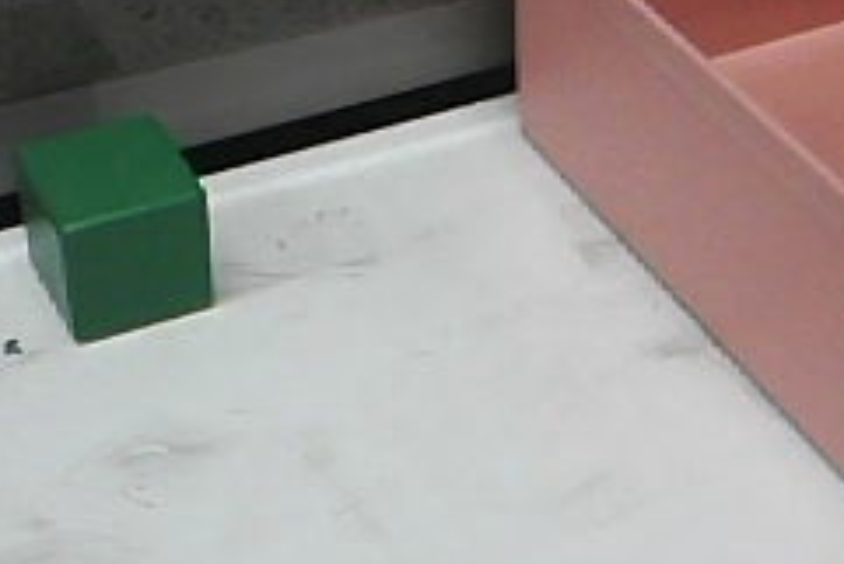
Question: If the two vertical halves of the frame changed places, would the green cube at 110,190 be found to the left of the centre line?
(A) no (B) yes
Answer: A

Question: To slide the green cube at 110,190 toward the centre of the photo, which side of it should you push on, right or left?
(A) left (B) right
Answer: A

